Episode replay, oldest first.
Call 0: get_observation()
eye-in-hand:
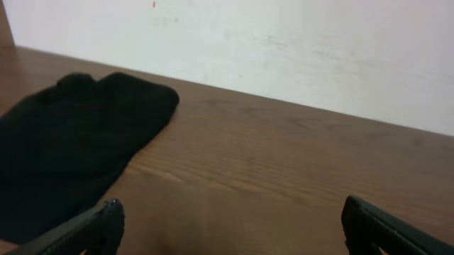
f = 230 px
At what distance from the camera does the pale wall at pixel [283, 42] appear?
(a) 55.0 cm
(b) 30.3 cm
a
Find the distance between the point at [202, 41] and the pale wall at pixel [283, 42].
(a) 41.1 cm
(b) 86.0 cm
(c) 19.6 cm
c
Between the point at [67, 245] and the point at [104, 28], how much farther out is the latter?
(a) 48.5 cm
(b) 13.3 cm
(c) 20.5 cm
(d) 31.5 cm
a
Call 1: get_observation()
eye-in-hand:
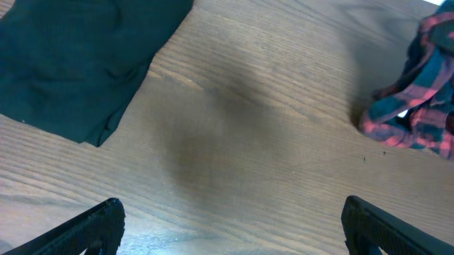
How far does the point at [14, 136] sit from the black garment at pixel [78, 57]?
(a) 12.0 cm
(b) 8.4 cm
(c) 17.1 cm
a
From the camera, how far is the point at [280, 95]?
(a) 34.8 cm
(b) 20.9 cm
a
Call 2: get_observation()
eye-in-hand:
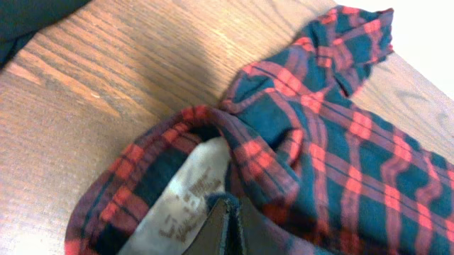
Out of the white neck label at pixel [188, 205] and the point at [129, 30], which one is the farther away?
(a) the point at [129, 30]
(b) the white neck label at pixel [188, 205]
a
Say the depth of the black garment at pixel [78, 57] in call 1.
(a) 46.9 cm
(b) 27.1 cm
b
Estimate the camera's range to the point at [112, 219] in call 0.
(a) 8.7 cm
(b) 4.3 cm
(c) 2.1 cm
a
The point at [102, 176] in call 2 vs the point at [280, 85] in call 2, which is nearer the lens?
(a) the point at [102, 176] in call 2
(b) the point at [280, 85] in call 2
a
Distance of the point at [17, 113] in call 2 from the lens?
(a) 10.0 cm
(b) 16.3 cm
b
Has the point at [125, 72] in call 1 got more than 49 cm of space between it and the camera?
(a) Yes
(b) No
b
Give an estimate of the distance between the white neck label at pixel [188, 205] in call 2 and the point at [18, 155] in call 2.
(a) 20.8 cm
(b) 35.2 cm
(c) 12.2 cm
c
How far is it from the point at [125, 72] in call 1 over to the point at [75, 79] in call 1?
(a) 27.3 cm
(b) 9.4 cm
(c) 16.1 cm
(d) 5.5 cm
d
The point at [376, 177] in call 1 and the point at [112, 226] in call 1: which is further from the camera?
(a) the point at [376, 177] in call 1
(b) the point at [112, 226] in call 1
a
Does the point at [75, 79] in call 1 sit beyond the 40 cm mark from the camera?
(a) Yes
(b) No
b
